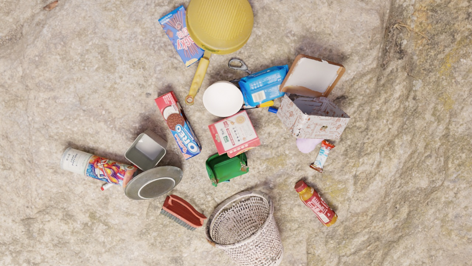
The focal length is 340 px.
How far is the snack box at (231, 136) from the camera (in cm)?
102.6
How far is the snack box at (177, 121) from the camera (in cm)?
102.9
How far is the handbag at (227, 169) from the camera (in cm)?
103.5
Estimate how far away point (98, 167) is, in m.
0.979
